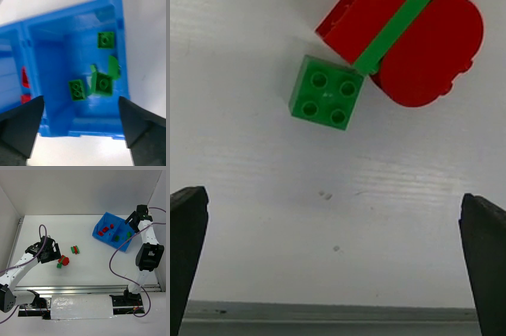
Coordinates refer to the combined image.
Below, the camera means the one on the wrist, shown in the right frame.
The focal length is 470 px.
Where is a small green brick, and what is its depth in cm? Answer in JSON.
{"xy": [326, 92], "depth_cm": 24.8}
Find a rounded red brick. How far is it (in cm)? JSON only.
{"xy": [431, 56], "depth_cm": 24.0}
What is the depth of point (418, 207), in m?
0.309
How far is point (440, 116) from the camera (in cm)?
28.8
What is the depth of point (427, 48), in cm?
23.8
